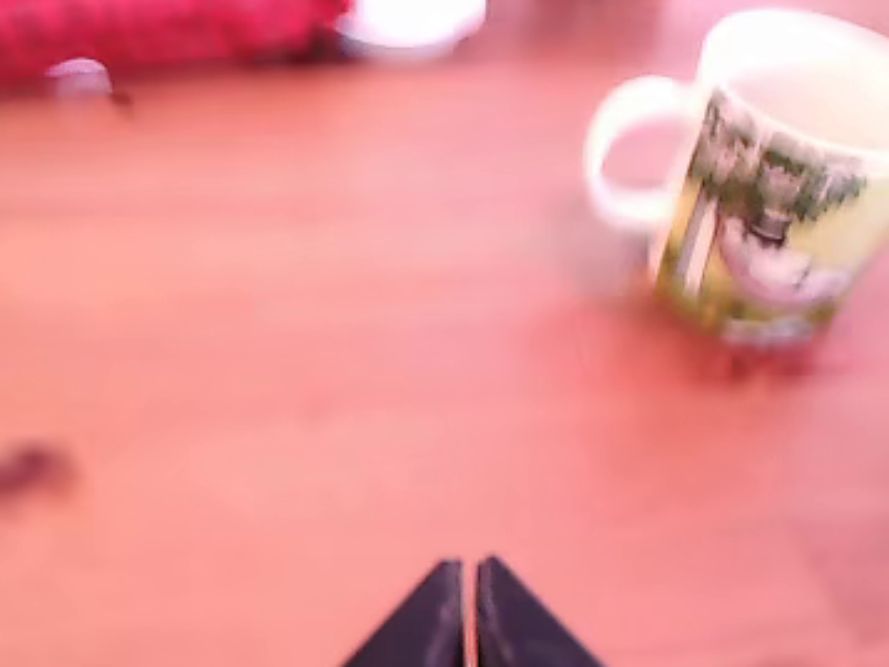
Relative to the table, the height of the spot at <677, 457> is 0 millimeters.
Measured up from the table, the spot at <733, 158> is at 64 millimeters.
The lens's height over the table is 252 millimeters.
